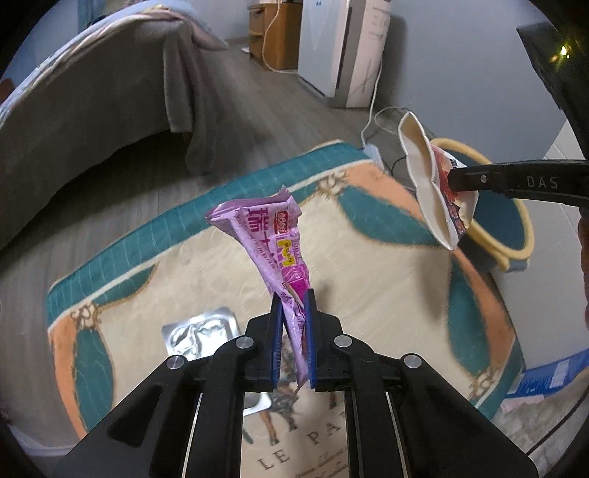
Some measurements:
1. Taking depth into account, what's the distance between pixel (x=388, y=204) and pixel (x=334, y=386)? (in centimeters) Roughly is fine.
23
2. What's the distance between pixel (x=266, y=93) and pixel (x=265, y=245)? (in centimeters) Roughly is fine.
107
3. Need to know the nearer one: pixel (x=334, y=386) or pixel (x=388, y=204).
pixel (x=334, y=386)
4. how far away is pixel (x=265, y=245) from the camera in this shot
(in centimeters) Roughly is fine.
13
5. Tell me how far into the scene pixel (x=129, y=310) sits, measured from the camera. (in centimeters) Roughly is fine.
17
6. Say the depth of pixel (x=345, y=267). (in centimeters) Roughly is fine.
22
